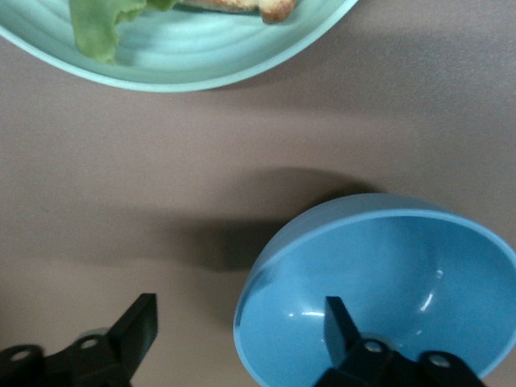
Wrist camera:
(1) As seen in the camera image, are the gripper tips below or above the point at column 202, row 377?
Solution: above
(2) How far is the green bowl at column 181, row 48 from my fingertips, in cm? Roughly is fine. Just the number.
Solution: 13
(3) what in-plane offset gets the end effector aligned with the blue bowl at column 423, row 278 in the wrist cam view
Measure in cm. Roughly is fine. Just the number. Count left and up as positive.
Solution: [-11, +1]
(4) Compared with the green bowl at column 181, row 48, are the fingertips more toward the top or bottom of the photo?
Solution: bottom
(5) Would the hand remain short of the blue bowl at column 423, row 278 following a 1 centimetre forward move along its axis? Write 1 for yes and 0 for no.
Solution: 1
